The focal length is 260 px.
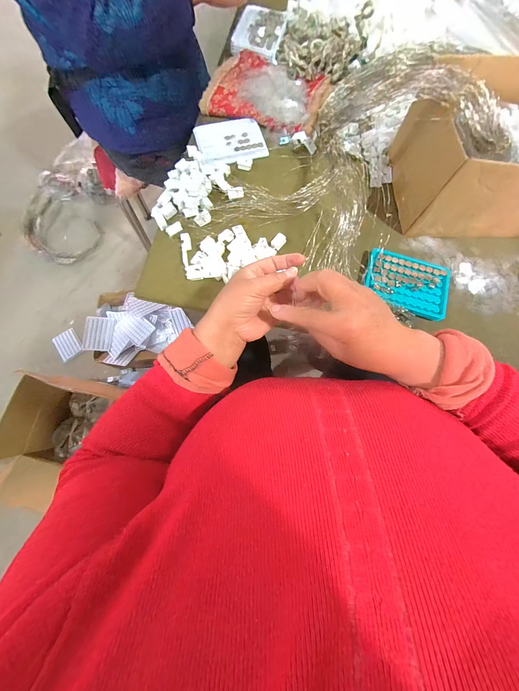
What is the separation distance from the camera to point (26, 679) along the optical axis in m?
0.117

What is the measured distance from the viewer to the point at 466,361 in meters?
0.252

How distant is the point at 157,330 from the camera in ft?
3.210

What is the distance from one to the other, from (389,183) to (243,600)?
624mm

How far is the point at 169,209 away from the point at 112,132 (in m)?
0.396

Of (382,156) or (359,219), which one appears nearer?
(359,219)

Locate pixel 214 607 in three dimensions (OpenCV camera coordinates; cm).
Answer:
(-2.4, 14.3, 13.9)

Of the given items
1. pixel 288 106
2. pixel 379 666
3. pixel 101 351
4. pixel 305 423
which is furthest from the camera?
pixel 101 351

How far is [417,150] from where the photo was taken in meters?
0.406

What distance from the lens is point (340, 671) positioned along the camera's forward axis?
0.390 feet

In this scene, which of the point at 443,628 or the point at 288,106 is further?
the point at 288,106

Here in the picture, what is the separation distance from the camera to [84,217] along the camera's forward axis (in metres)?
1.381

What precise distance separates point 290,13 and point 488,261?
2.338 ft

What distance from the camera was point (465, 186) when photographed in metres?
0.355

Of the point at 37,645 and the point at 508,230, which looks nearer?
the point at 37,645

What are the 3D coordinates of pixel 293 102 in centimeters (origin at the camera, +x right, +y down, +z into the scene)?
(6.7, -48.0, 50.3)

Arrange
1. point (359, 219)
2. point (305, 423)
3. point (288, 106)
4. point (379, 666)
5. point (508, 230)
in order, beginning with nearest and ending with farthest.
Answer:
point (379, 666) → point (305, 423) → point (359, 219) → point (508, 230) → point (288, 106)

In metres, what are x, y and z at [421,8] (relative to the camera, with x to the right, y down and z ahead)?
(0.329, -0.685, 0.517)

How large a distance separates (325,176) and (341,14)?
0.472m

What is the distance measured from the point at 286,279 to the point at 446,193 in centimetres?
28.8

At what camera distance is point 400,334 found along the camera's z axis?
0.864ft

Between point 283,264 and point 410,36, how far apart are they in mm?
622

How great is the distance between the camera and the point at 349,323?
0.247 m
